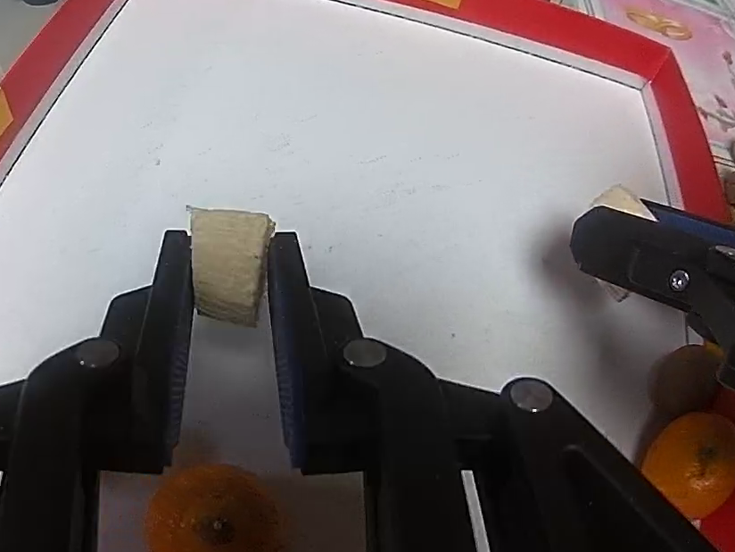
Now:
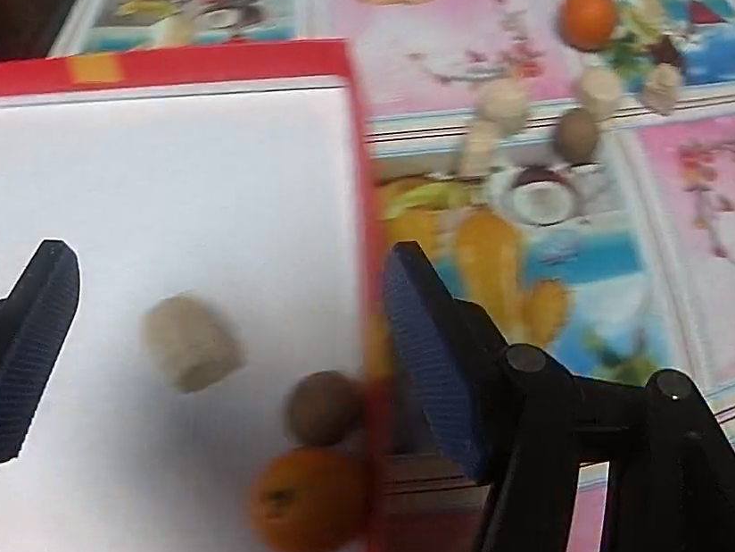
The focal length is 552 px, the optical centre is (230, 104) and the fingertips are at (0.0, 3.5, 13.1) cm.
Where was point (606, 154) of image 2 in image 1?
out of view
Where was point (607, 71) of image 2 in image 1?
out of view
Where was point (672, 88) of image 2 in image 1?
out of view
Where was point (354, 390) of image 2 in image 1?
[717, 368]
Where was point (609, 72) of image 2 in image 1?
out of view
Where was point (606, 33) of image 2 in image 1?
out of view
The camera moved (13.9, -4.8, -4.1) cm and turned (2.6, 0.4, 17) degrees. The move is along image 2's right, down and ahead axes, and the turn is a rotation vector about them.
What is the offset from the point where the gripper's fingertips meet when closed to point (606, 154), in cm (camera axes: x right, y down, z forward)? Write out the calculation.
Match in image 1: out of view, so can't triangulate
Estimated depth ≈ 20.3 cm
Right of the camera ≈ 16.7 cm
Down from the camera ≈ 2.2 cm
Offset = (right, down, depth) - fingertips = (16.7, 2.2, 20.3) - (0.0, 3.5, 13.1) = (16.7, -1.3, 7.2) cm
Is that point where the fingertips would close? no
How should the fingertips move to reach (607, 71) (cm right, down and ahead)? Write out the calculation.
Match in image 1: out of view, so can't triangulate
Estimated depth ≈ 21.7 cm
Right of the camera ≈ 17.9 cm
Down from the camera ≈ -1.6 cm
Offset = (right, down, depth) - fingertips = (17.9, -1.6, 21.7) - (0.0, 3.5, 13.1) = (17.9, -5.1, 8.6) cm
Is that point where the fingertips would close? no
